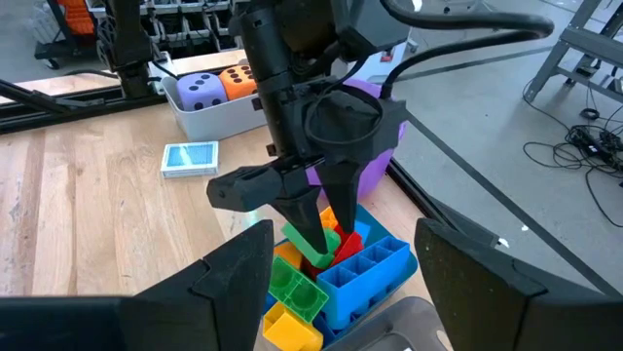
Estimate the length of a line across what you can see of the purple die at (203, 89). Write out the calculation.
Real size ≈ 7.8 cm
Edges: (180, 96), (222, 84)
Size in pixels = sqrt((222 - 180)^2 + (96 - 84)^2) = 44 px
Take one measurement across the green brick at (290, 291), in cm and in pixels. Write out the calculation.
Real size ≈ 3.1 cm
Edges: (282, 302), (304, 276)
Size in pixels = sqrt((304 - 282)^2 + (302 - 276)^2) = 34 px
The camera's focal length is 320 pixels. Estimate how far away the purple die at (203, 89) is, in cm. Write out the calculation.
Depth = focal length * real size / size in pixels = 320 * 7.8 / 44 = 56.7 cm
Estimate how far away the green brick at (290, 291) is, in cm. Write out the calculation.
Depth = focal length * real size / size in pixels = 320 * 3.1 / 34 = 29.2 cm
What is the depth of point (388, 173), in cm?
57.1
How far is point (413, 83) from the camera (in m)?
2.619
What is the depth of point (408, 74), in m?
2.712
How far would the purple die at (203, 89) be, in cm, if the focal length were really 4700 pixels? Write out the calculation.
Depth = focal length * real size / size in pixels = 4700 * 7.8 / 44 = 833.2 cm
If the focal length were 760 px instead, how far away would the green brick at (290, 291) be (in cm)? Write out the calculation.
Depth = focal length * real size / size in pixels = 760 * 3.1 / 34 = 69.3 cm
